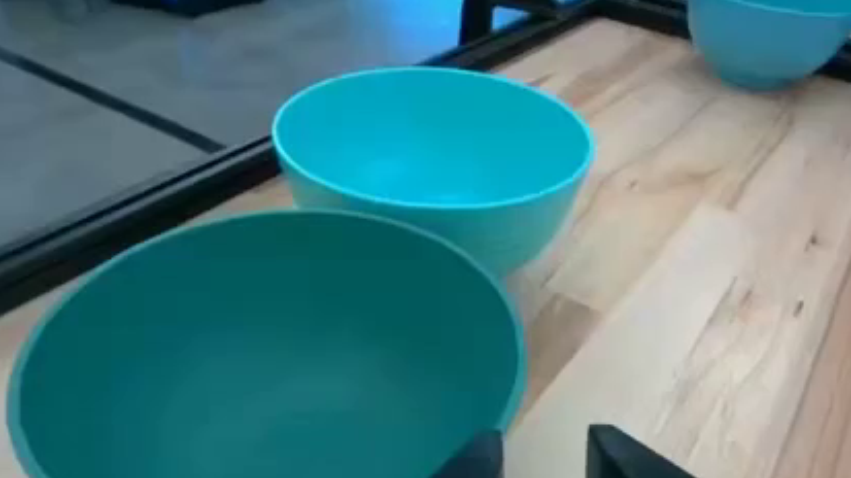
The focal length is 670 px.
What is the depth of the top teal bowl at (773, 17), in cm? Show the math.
Real size ~ 13.2 cm
Edge pixels: (689, 18), (844, 42)
Size in the image = sqrt((844 - 689)**2 + (42 - 18)**2) = 157 px
Depth = focal length * real size / size in the image = 670 * 13.2 / 157 = 56.3 cm
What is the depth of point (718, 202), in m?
0.44
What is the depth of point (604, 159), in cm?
47.0
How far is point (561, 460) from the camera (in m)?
0.27
